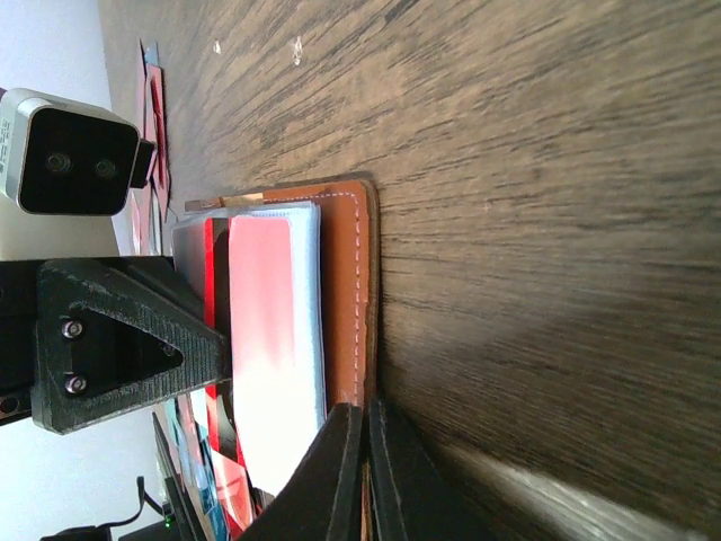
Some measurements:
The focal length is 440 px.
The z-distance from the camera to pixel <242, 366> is 14.2 cm.
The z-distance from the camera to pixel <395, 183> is 8.4 cm.
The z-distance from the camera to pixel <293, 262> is 10.5 cm.
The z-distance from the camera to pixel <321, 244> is 10.2 cm.
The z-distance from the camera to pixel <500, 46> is 6.0 cm.
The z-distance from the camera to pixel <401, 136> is 8.1 cm.
